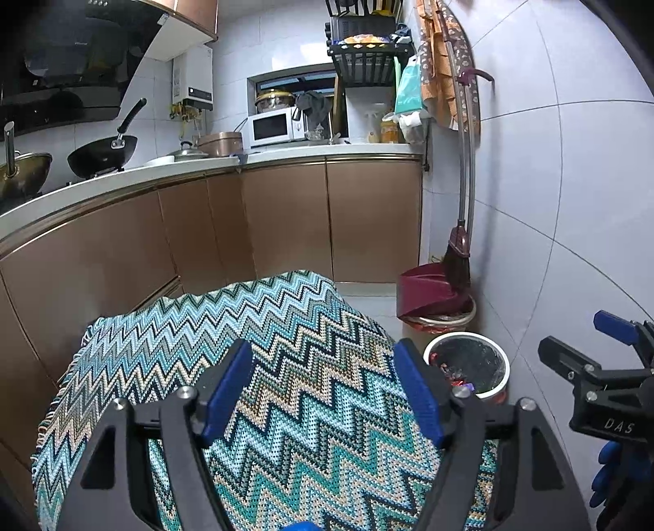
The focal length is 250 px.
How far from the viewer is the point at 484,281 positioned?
29.46 inches

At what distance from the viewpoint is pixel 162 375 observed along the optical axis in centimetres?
30.7

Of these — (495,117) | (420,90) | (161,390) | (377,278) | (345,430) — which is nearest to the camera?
(345,430)

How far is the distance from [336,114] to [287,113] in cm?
34.4

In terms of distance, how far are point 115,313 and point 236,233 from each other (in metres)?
0.764

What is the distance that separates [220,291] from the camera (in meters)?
0.539

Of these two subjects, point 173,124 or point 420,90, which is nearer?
point 420,90

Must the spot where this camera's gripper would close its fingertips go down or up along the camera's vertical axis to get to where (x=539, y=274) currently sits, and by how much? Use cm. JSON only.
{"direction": "up", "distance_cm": 3.7}

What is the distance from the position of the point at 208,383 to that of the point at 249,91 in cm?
204.1

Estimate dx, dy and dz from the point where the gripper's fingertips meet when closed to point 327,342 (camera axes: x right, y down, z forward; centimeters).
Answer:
(0.6, 6.8, 24.3)

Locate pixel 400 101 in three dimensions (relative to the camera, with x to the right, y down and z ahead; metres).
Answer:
(0.297, -0.674, 0.774)

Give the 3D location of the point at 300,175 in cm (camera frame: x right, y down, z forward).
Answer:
(-11.2, -47.9, 114.3)

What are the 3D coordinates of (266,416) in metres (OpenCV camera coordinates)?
(-0.067, 0.167, 0.258)

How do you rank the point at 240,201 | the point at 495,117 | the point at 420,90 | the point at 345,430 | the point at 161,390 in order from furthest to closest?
the point at 240,201, the point at 420,90, the point at 495,117, the point at 161,390, the point at 345,430

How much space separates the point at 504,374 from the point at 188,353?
0.701 meters

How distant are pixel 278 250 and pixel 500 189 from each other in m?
1.089

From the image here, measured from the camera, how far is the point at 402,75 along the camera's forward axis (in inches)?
30.19

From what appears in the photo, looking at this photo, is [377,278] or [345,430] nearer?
[345,430]

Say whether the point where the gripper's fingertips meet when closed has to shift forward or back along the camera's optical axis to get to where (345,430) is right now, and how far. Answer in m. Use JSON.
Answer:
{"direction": "forward", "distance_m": 0.106}

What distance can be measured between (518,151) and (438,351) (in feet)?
1.976

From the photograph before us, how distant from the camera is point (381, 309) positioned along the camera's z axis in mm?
1255

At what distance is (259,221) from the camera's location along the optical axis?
127.9 cm

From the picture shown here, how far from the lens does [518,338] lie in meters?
0.509

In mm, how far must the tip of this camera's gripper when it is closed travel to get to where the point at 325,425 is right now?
175

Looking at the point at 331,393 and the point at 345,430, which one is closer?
the point at 345,430

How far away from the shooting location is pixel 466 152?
582mm

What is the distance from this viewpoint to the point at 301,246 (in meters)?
1.309
